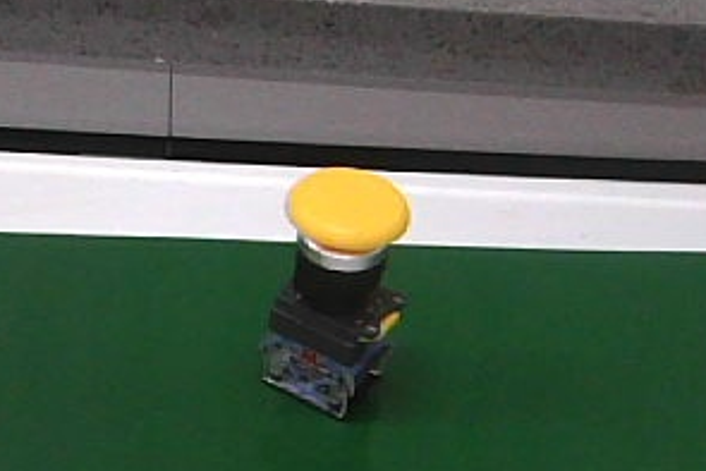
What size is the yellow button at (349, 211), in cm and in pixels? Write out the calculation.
Real size ≈ 3.6 cm
Opposite edges: (287, 199), (407, 223)
Size in the image = √((407 - 287)² + (223 - 199)²) = 122 px
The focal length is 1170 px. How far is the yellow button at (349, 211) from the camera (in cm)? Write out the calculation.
Depth = focal length × real size / size in the image = 1170 × 3.6 / 122 = 34.5 cm
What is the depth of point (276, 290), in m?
0.436
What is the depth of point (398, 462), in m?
0.379
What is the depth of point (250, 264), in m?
0.446
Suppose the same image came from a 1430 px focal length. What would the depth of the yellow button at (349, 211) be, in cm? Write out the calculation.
Depth = focal length × real size / size in the image = 1430 × 3.6 / 122 = 42.2 cm
